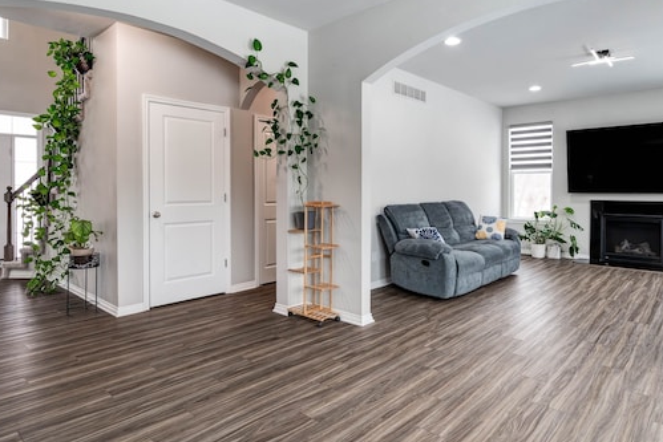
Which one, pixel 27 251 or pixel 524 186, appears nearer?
pixel 27 251

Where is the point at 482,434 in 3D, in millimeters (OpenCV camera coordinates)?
(745, 1042, 2023)

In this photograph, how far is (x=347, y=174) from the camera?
12.2 ft

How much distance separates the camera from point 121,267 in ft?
13.3

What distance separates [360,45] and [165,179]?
7.56 ft

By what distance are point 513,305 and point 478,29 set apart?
9.02 ft

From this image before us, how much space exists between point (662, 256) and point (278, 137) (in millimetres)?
5882

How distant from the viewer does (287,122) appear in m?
3.89

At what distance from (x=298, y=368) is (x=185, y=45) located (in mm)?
3391

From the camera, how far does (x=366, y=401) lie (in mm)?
2374

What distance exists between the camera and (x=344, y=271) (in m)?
3.82

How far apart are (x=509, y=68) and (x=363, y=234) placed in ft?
10.3

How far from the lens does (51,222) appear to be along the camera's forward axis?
4867mm

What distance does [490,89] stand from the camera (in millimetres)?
6121

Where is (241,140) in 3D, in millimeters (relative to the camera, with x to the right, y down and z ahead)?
(-1012, -928, 4805)

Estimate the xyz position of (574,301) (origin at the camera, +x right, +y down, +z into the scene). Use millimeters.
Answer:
(2591, 861, 4270)

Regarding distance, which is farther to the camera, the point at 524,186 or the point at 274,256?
the point at 524,186

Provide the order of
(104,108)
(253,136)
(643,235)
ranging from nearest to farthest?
(104,108)
(253,136)
(643,235)

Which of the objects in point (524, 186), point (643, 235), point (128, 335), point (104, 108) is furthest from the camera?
point (524, 186)

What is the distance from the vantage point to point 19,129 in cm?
664

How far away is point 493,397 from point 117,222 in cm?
347

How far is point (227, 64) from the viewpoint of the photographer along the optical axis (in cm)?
465
